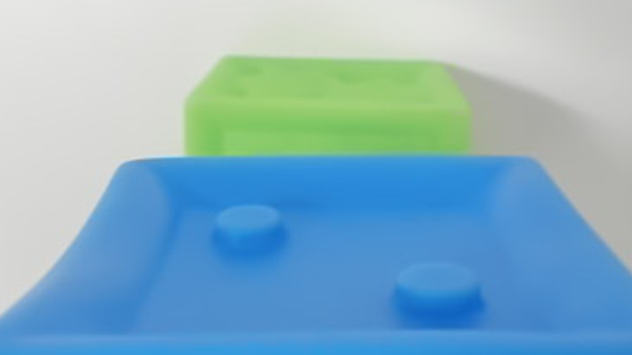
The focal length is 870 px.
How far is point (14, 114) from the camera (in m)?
0.21
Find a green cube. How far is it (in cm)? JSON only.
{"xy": [256, 105], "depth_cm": 16.2}
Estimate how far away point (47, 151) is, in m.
0.21
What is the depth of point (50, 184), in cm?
21.7
